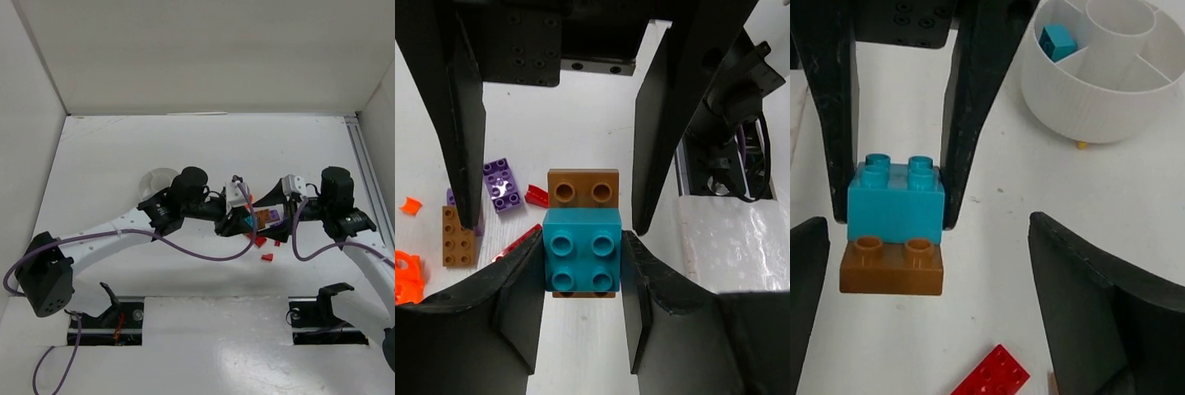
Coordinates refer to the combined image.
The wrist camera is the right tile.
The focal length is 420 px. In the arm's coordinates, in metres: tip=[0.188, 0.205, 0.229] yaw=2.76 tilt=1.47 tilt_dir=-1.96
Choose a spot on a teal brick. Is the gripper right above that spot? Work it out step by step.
Teal brick: at (895, 200)
Going straight down, the gripper lands at: (929, 224)
Error right in the image ≈ -0.012 m
Error up in the image ≈ 0.002 m
Image right, in the arm's axes = (cos(yaw), sin(yaw)) = (cos(2.76), sin(2.76)) = (-0.928, 0.372)
Image up, in the arm's axes = (-sin(yaw), cos(yaw)) = (-0.372, -0.928)
Move = error right · image right + error up · image up = -0.012 · (-0.928, 0.372) + 0.002 · (-0.372, -0.928) = (0.010, -0.006) m
New position = tip + move = (0.188, 0.205) + (0.010, -0.006) = (0.198, 0.199) m
Distance to move = √(0.010² + (-0.006)²) = 0.012 m
Lined up (within 0.02 m)? 0.012 < 0.02, so yes
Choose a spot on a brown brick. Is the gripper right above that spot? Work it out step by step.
Brown brick: at (891, 266)
Going straight down, the gripper lands at: (929, 224)
Error right in the image ≈ -0.011 m
Error up in the image ≈ -0.020 m
Image right, in the arm's axes = (cos(yaw), sin(yaw)) = (cos(2.76), sin(2.76)) = (-0.928, 0.372)
Image up, in the arm's axes = (-sin(yaw), cos(yaw)) = (-0.372, -0.928)
Move = error right · image right + error up · image up = -0.011 · (-0.928, 0.372) + (-0.020) · (-0.372, -0.928) = (0.018, 0.014) m
New position = tip + move = (0.188, 0.205) + (0.018, 0.014) = (0.206, 0.219) m
Distance to move = √(0.018² + 0.014²) = 0.023 m
Lined up (within 0.02 m)? 0.023 ≥ 0.02, so no
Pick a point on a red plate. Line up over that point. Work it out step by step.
Red plate: at (985, 394)
Going straight down, the gripper lands at: (929, 224)
Error right in the image ≈ 0.047 m
Error up in the image ≈ -0.035 m
Image right, in the arm's axes = (cos(yaw), sin(yaw)) = (cos(2.76), sin(2.76)) = (-0.928, 0.372)
Image up, in the arm's axes = (-sin(yaw), cos(yaw)) = (-0.372, -0.928)
Move = error right · image right + error up · image up = 0.047 · (-0.928, 0.372) + (-0.035) · (-0.372, -0.928) = (-0.031, 0.050) m
New position = tip + move = (0.188, 0.205) + (-0.031, 0.050) = (0.157, 0.255) m
Distance to move = √((-0.031)² + 0.050²) = 0.059 m
Lined up to begin with (within 0.02 m)? 0.059 ≥ 0.02, so no
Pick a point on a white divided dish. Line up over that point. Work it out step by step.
White divided dish: at (1107, 63)
Going straight down, the gripper lands at: (929, 224)
Error right in the image ≈ 0.166 m
Error up in the image ≈ 0.227 m
Image right, in the arm's axes = (cos(yaw), sin(yaw)) = (cos(2.76), sin(2.76)) = (-0.928, 0.372)
Image up, in the arm's axes = (-sin(yaw), cos(yaw)) = (-0.372, -0.928)
Move = error right · image right + error up · image up = 0.166 · (-0.928, 0.372) + 0.227 · (-0.372, -0.928) = (-0.238, -0.149) m
New position = tip + move = (0.188, 0.205) + (-0.238, -0.149) = (-0.050, 0.056) m
Distance to move = √((-0.238)² + (-0.149)²) = 0.281 m
Lined up to begin with (within 0.02 m)? 0.281 ≥ 0.02, so no
